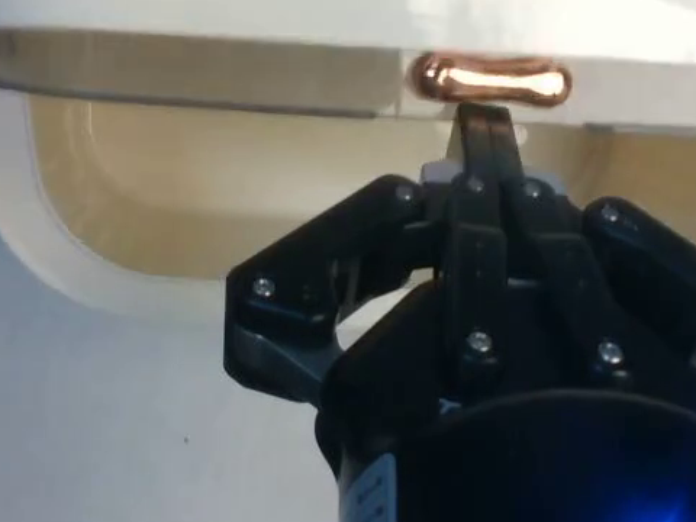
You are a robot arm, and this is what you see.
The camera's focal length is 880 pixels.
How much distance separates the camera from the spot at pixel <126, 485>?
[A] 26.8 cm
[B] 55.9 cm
[B] 55.9 cm
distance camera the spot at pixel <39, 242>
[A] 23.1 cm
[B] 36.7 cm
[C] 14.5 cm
[B] 36.7 cm
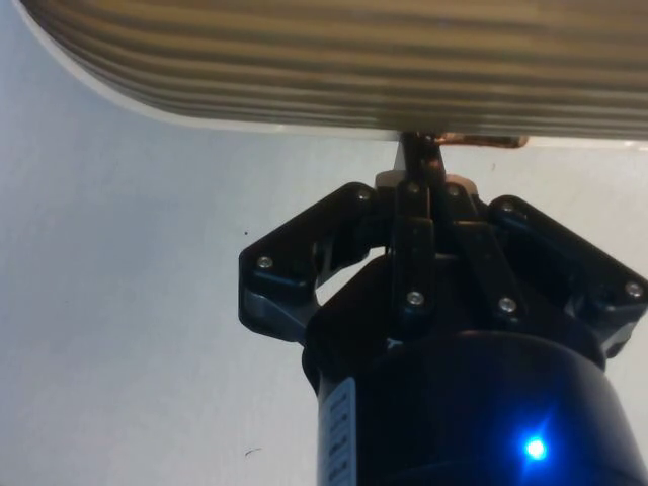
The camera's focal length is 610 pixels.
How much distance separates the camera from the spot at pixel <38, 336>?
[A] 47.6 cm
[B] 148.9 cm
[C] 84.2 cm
[A] 47.6 cm
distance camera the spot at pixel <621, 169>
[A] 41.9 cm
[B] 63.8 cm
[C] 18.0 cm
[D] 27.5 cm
[A] 41.9 cm
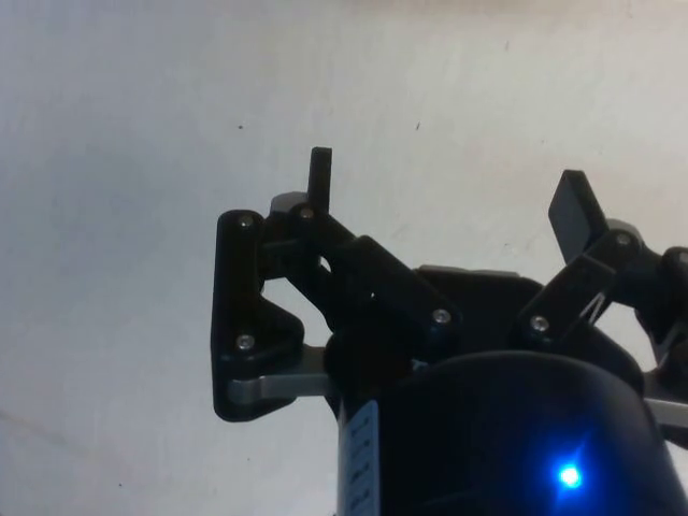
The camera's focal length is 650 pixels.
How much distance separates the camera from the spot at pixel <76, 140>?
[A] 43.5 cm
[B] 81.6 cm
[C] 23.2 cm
[A] 43.5 cm
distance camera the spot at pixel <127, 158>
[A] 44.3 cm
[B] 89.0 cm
[A] 44.3 cm
